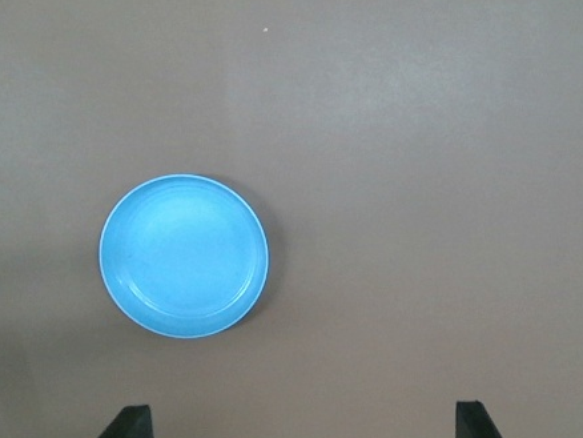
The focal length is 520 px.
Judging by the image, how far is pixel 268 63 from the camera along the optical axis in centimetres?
60.8

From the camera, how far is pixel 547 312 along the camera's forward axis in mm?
638

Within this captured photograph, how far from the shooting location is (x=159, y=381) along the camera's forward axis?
2.197 feet

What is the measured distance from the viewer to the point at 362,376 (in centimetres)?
65.9

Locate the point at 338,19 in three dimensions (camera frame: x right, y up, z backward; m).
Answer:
(0.056, 0.232, -0.597)

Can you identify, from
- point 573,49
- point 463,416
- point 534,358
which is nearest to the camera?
point 463,416

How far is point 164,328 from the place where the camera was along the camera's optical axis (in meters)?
0.641

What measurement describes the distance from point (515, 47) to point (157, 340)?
1.859ft

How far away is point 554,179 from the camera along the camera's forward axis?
614mm

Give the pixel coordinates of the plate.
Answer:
(184, 253)

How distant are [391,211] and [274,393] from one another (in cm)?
27.9

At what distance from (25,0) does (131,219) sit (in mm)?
270

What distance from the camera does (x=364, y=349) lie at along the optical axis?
654mm

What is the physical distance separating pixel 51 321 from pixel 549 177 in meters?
0.644

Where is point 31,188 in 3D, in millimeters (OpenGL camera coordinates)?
(-307, 36, -640)

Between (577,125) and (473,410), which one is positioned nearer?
(473,410)

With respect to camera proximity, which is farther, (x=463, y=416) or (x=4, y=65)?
(x=4, y=65)

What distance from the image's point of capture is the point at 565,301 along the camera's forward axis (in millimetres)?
636
